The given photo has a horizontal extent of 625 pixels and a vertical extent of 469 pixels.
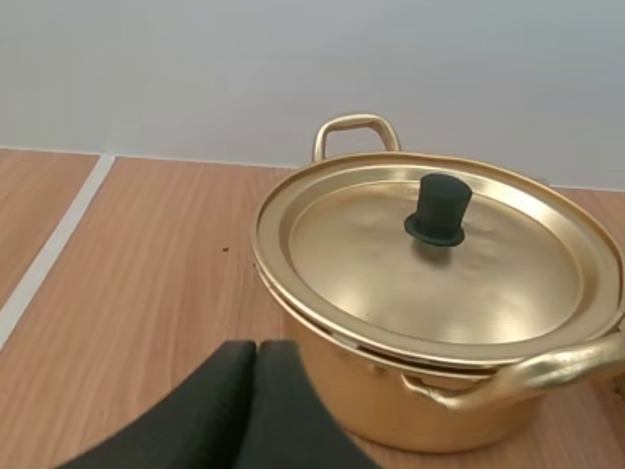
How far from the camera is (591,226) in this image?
0.305 meters

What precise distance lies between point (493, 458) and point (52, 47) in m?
0.392

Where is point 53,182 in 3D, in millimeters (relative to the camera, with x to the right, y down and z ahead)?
(-188, -38, 457)

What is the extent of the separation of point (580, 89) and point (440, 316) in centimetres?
29.3

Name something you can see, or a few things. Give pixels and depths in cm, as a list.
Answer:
- lid [479, 278]: 26.4 cm

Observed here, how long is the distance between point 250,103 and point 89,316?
205 millimetres

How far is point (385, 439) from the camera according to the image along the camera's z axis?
0.270 m

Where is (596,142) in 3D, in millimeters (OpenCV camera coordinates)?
(222, -72, 479)

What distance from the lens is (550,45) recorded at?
1.433 feet

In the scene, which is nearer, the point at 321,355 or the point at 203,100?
the point at 321,355

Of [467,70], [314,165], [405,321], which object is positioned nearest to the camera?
[405,321]

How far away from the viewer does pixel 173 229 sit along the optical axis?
1.363 feet

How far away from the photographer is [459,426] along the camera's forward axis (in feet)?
0.835

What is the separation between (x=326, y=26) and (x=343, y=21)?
0.013 m

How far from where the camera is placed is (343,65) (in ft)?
1.474

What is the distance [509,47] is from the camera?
438 millimetres

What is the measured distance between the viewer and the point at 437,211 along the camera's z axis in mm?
273
